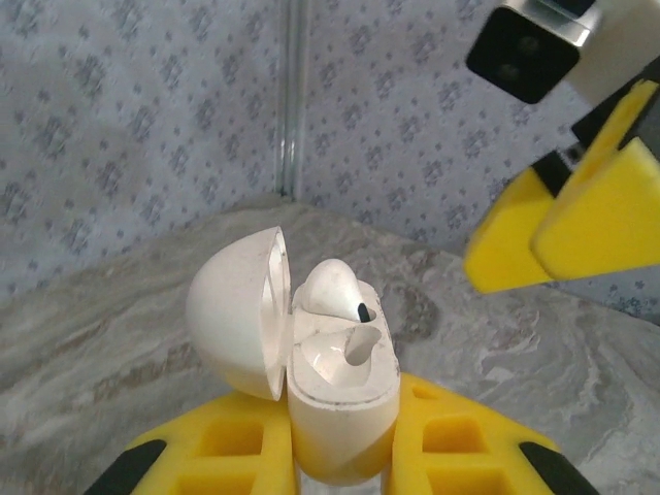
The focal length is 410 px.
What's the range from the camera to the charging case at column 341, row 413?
5.9 centimeters.
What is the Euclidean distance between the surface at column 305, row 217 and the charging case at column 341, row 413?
66.7 centimeters.
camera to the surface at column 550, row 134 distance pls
58.5 centimeters.
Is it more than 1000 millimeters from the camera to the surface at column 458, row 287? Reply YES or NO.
NO.
